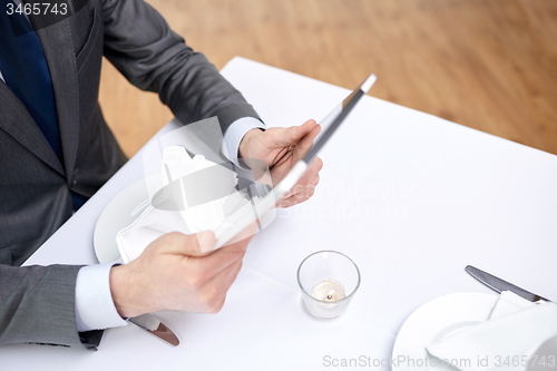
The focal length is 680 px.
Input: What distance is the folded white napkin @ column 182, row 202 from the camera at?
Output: ~32.7 inches.
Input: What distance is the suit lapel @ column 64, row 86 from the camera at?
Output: ~41.4 inches.
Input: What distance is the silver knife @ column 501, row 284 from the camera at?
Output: ~33.5 inches.
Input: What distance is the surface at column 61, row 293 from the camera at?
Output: ~32.5 inches.
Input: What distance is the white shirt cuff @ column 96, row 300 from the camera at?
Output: ~32.3 inches.
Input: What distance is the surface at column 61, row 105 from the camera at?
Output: ~41.6 inches.
